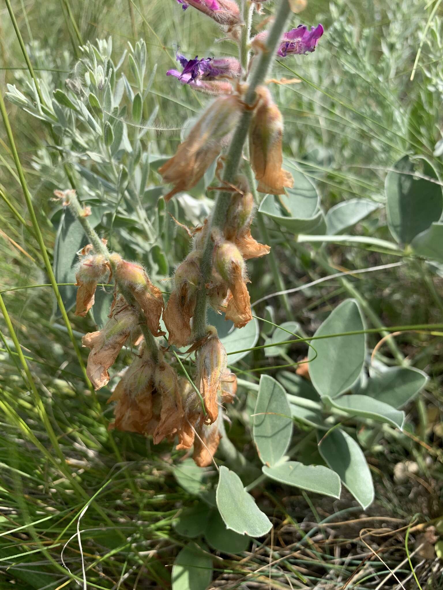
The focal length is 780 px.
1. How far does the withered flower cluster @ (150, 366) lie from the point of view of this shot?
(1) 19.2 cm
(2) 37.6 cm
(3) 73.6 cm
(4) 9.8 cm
1
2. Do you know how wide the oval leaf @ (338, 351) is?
1.6 cm
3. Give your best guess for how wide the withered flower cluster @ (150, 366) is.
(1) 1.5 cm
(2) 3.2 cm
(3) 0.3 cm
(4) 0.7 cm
2
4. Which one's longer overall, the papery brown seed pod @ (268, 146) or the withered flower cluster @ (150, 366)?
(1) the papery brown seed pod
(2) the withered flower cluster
2
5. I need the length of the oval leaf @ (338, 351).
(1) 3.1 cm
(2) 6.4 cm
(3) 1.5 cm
1
